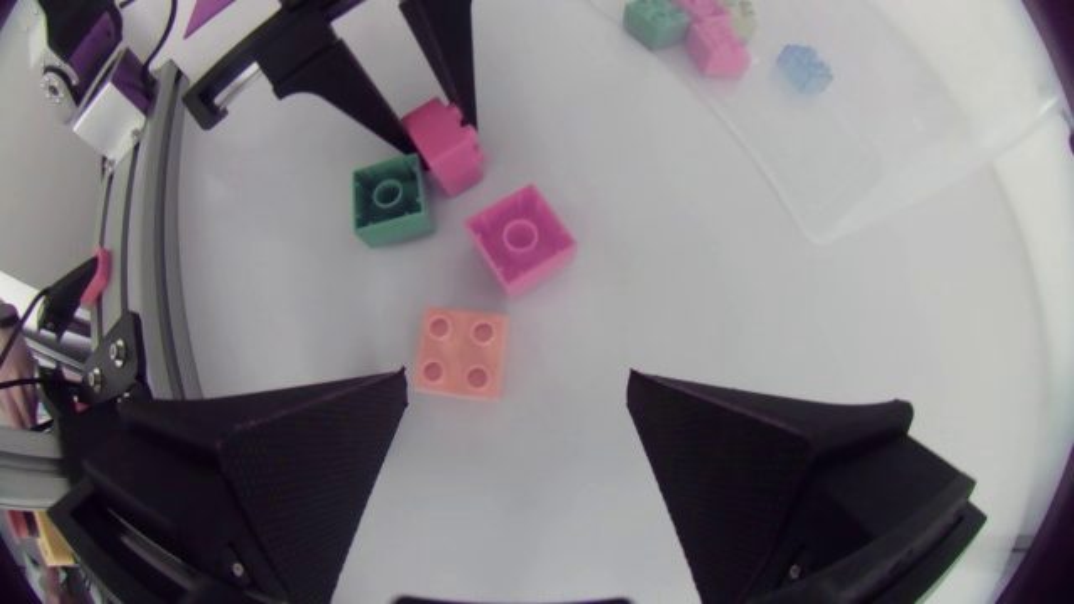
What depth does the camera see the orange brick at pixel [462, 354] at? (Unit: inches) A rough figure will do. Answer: 5 inches
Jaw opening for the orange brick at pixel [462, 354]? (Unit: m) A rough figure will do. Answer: 0.03 meters
